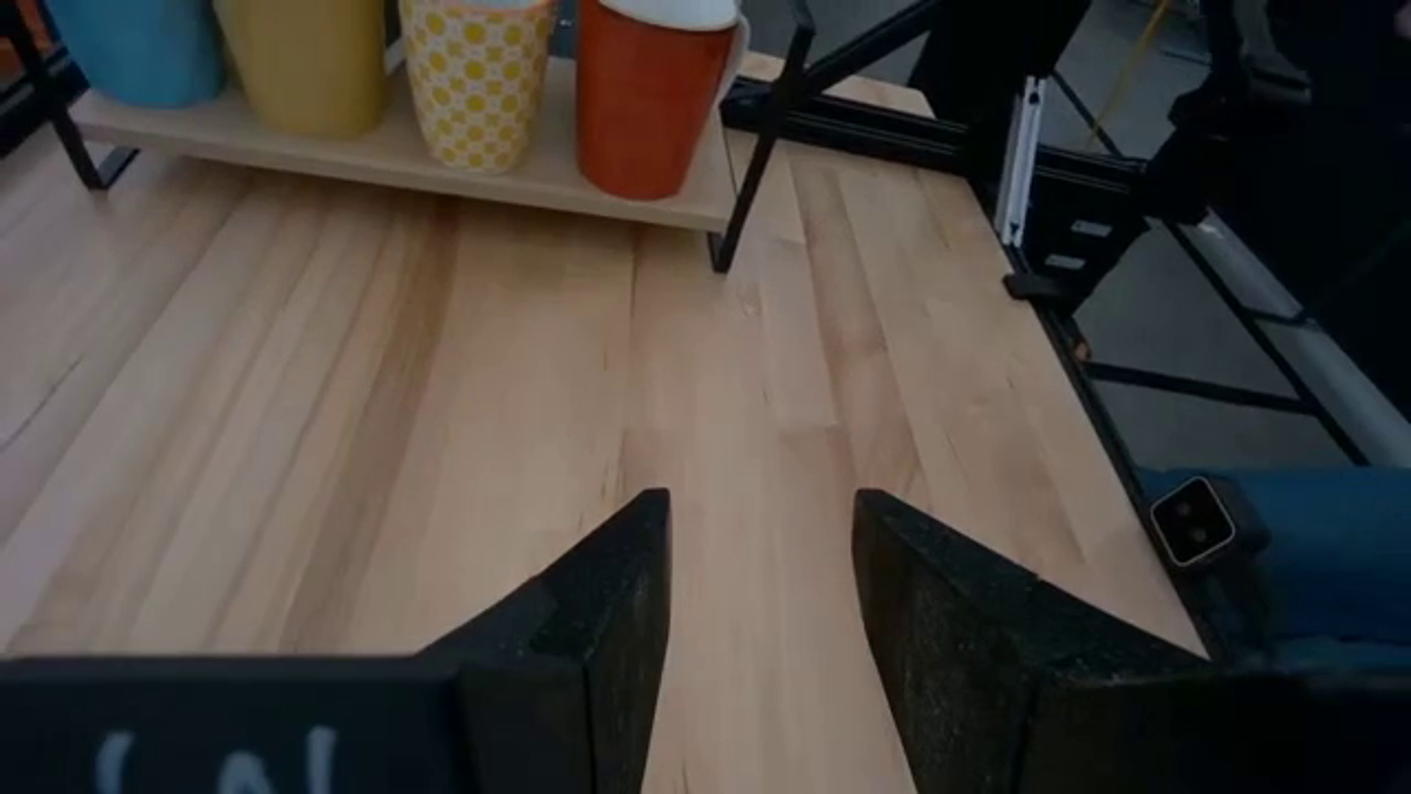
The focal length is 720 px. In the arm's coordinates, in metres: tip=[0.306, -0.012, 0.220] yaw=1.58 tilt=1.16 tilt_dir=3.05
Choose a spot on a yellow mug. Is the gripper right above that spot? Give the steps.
Yellow mug: at (309, 54)
Where the gripper would land: below the image
Error right in the image ≈ -0.224 m
Error up in the image ≈ 0.367 m
Image right, in the arm's axes = (cos(yaw), sin(yaw)) = (cos(1.58), sin(1.58)) = (-0.009, 1.000)
Image up, in the arm's axes = (-sin(yaw), cos(yaw)) = (-1.000, -0.009)
Move = error right * image right + error up * image up = -0.224 * (-0.009, 1.000) + 0.367 * (-1.000, -0.009) = (-0.365, -0.227) m
New position = tip + move = (0.306, -0.012) + (-0.365, -0.227) = (-0.059, -0.239) m
Length of the move = sqrt((-0.365)^2 + (-0.227)^2) = 0.430 m
Lined up (within 0.02 m)? 0.430 >= 0.02, so no
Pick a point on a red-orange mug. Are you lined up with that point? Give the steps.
Red-orange mug: at (651, 89)
Where the gripper would land: below the image
Error right in the image ≈ -0.029 m
Error up in the image ≈ 0.356 m
Image right, in the arm's axes = (cos(yaw), sin(yaw)) = (cos(1.58), sin(1.58)) = (-0.009, 1.000)
Image up, in the arm's axes = (-sin(yaw), cos(yaw)) = (-1.000, -0.009)
Move = error right * image right + error up * image up = -0.029 * (-0.009, 1.000) + 0.356 * (-1.000, -0.009) = (-0.356, -0.032) m
New position = tip + move = (0.306, -0.012) + (-0.356, -0.032) = (-0.050, -0.044) m
Length of the move = sqrt((-0.356)^2 + (-0.032)^2) = 0.357 m
Lined up (within 0.02 m)? 0.357 >= 0.02, so no
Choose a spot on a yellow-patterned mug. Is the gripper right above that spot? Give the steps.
Yellow-patterned mug: at (477, 80)
Where the gripper would land: below the image
Error right in the image ≈ -0.127 m
Error up in the image ≈ 0.355 m
Image right, in the arm's axes = (cos(yaw), sin(yaw)) = (cos(1.58), sin(1.58)) = (-0.009, 1.000)
Image up, in the arm's axes = (-sin(yaw), cos(yaw)) = (-1.000, -0.009)
Move = error right * image right + error up * image up = -0.127 * (-0.009, 1.000) + 0.355 * (-1.000, -0.009) = (-0.354, -0.130) m
New position = tip + move = (0.306, -0.012) + (-0.354, -0.130) = (-0.048, -0.142) m
Length of the move = sqrt((-0.354)^2 + (-0.130)^2) = 0.377 m
Lined up (within 0.02 m)? 0.377 >= 0.02, so no
